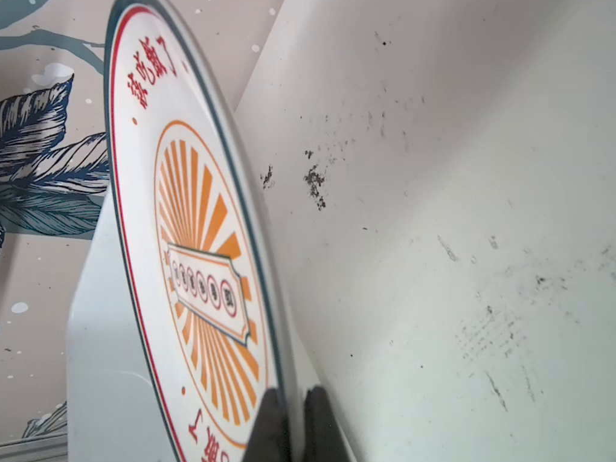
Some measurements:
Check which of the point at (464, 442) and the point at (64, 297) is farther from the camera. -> The point at (64, 297).
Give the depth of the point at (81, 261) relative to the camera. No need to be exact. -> 66 cm.
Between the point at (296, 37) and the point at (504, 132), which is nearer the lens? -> The point at (504, 132).
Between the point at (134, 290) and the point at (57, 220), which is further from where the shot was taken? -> The point at (57, 220).
